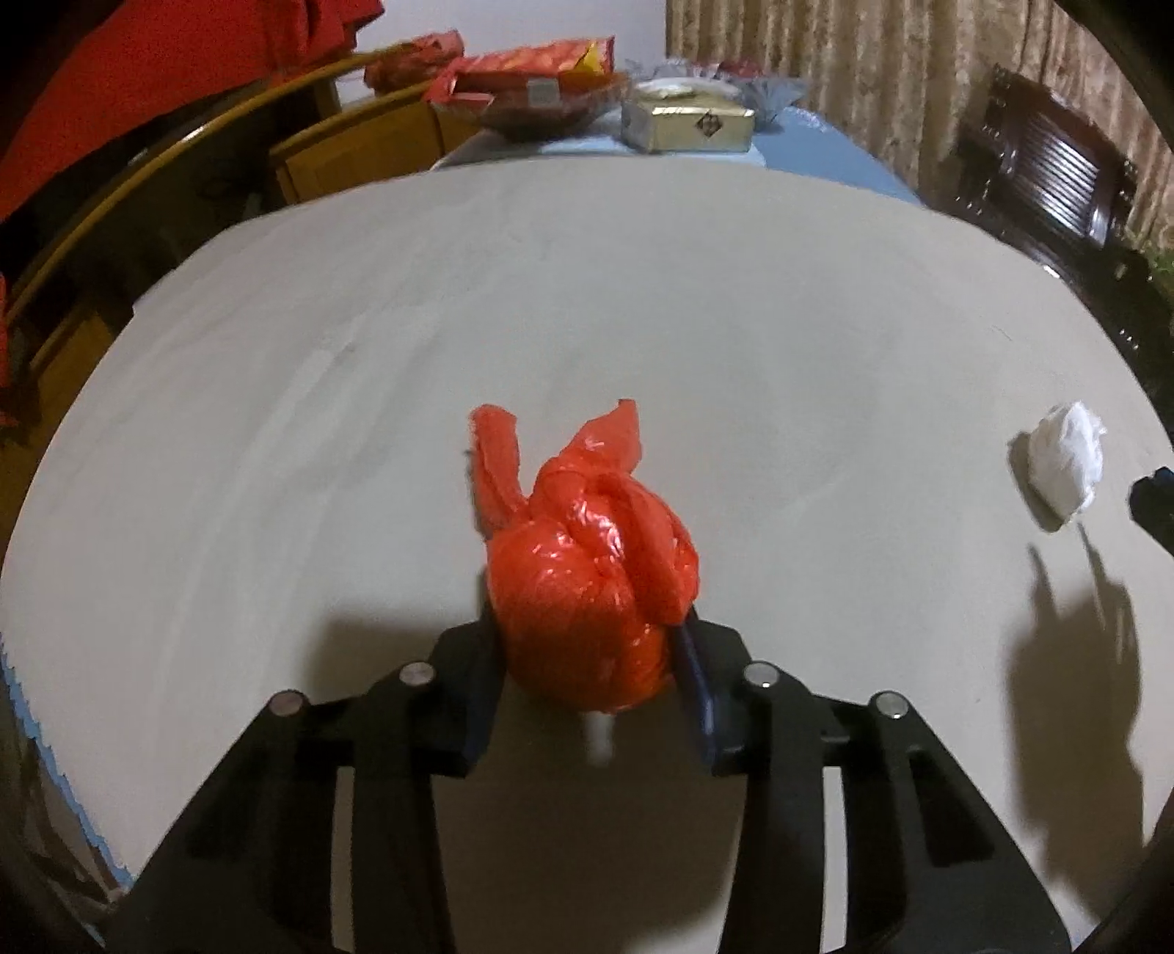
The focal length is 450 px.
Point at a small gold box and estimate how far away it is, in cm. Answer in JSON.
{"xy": [687, 120], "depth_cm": 32.5}
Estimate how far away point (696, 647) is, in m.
0.09
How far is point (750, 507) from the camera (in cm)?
14.8
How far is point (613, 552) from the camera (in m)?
0.10
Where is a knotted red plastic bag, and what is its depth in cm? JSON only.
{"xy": [593, 564], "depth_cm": 10.1}
